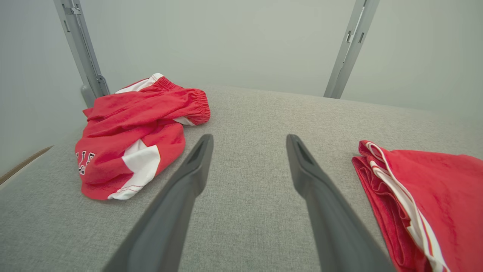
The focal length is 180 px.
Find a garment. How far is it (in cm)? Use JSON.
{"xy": [129, 144], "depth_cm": 22.4}
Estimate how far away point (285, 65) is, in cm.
71.0
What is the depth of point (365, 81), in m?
0.716
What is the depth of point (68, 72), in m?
0.593
